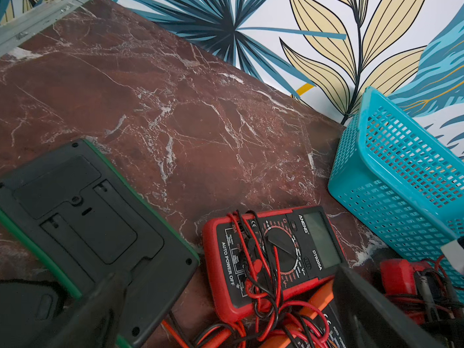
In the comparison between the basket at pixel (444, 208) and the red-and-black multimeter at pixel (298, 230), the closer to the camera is the red-and-black multimeter.
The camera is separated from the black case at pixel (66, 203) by 18 centimeters.
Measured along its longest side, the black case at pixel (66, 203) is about 17 centimeters.
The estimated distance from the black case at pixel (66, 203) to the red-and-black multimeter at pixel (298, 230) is 24 centimeters.
